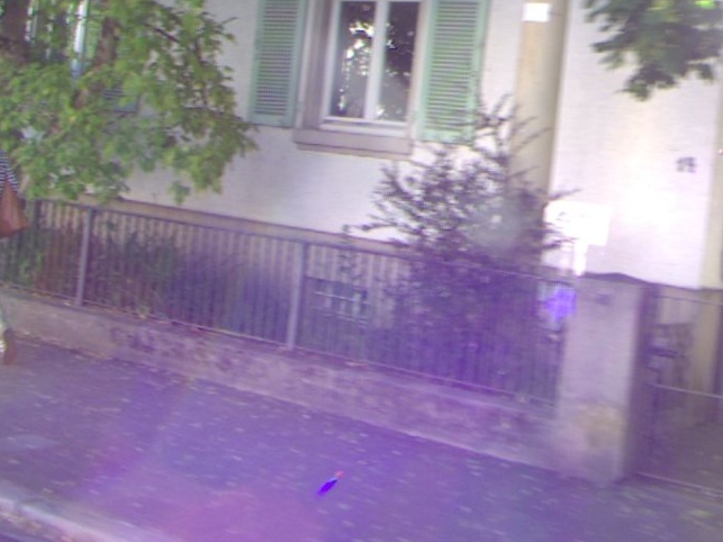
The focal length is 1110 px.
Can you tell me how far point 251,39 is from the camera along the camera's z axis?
11229 millimetres

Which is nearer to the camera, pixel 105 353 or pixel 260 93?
pixel 105 353

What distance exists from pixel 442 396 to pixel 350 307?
1873mm

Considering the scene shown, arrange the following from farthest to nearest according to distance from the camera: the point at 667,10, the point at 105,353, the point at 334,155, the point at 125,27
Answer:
the point at 334,155, the point at 105,353, the point at 125,27, the point at 667,10

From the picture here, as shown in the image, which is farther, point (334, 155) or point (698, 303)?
point (334, 155)

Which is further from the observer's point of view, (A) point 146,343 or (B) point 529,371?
(A) point 146,343

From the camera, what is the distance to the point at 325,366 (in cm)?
763

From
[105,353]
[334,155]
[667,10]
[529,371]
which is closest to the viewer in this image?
[667,10]

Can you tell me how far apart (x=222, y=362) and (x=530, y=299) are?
2317 mm

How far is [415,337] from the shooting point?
289 inches

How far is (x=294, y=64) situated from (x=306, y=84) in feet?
0.75

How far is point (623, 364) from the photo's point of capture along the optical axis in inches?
241

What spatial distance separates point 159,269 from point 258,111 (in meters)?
1.87

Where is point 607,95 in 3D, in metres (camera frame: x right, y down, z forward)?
(1.92, -1.33, 8.50)

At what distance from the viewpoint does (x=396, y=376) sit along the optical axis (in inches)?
295

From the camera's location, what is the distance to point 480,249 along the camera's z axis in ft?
22.7

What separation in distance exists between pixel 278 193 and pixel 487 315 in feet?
14.7

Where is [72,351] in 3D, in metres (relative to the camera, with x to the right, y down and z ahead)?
(-2.06, 0.57, 9.01)

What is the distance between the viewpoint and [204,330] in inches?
351

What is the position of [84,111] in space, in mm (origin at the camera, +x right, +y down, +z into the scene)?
(-2007, -1169, 9089)

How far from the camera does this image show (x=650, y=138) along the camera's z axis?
27.0ft

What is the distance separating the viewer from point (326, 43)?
10.7 m

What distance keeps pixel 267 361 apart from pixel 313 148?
10.4 feet
